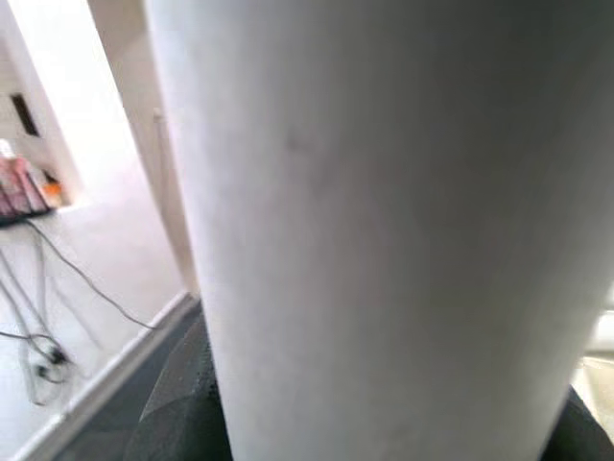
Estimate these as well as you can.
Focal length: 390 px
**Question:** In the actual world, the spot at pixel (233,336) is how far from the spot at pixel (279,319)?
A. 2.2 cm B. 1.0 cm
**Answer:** B.

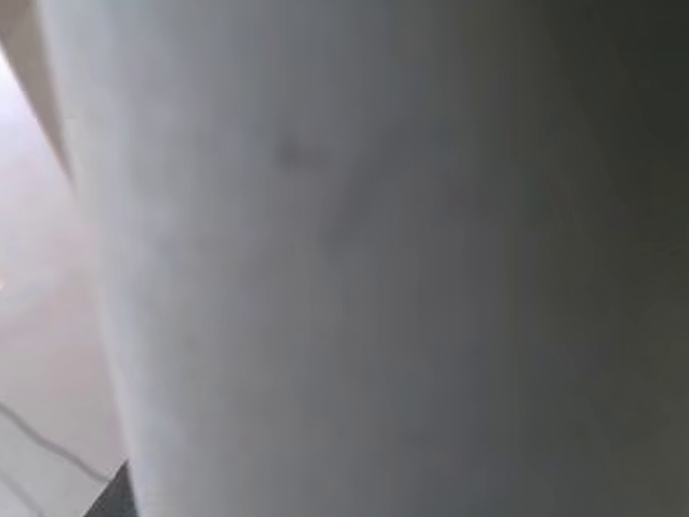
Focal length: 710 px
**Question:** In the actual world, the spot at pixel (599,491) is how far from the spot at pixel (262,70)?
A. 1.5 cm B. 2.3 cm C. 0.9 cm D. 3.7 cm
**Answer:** D.

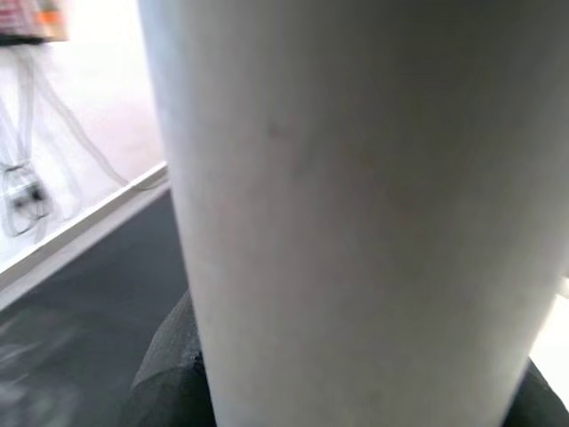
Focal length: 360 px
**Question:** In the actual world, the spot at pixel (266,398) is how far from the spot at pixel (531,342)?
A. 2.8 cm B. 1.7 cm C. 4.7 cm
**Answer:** C.

